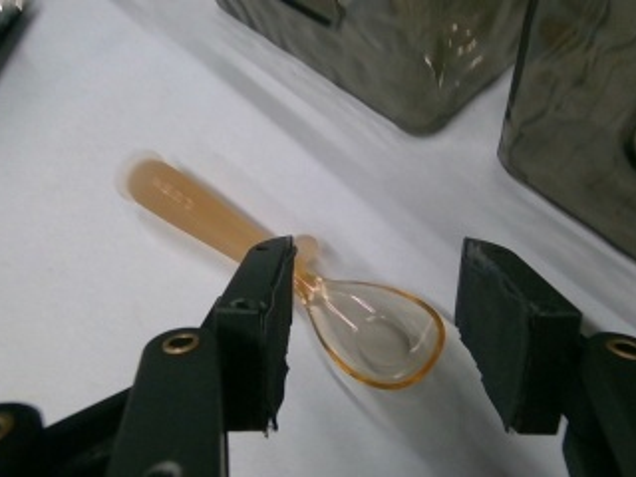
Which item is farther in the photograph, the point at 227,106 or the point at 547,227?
the point at 227,106

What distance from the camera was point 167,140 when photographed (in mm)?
187

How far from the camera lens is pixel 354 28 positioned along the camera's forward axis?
136 millimetres

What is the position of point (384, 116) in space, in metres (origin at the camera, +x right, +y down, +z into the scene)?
(0.025, -0.046, 0.162)

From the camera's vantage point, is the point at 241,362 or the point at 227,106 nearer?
the point at 241,362

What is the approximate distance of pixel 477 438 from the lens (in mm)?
107

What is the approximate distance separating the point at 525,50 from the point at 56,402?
0.170m

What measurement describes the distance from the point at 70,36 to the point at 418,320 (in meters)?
0.253

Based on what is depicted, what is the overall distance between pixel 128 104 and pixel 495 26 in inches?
6.40

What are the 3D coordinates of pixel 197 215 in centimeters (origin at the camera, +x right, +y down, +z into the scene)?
(-4.0, -0.8, 14.6)

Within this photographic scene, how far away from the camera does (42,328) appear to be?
0.156 m

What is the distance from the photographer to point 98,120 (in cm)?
20.6

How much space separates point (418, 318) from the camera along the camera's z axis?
0.124 meters

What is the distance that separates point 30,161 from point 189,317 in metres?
0.126

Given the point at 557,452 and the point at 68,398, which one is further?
the point at 68,398

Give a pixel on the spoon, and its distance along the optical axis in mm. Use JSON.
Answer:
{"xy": [350, 324], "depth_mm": 128}

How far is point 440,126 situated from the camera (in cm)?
15.1

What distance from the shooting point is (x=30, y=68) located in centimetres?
24.4
